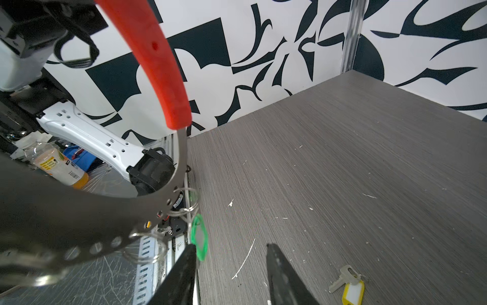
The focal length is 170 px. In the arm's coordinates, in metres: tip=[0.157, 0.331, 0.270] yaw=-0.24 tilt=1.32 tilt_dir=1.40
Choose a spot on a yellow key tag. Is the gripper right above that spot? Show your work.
Yellow key tag: at (354, 290)
Spot straight below the gripper: below the image
Gap right in the image: about 0.126 m
Gap up in the image: about 0.026 m
Image right, in the arm's axes = (cos(yaw), sin(yaw)) = (cos(-0.24), sin(-0.24)) = (0.971, -0.238)
Image up, in the arm's axes = (-sin(yaw), cos(yaw)) = (0.238, 0.971)
Move = gap right * image right + gap up * image up = 0.126 * (0.971, -0.238) + 0.026 * (0.238, 0.971) = (0.129, -0.005) m
Target = tip + move = (0.157, 0.331) + (0.129, -0.005) = (0.286, 0.326) m
Distance to move = sqrt(0.129^2 + (-0.005)^2) = 0.129 m
Lined up (within 0.02 m)? 0.129 >= 0.02, so no
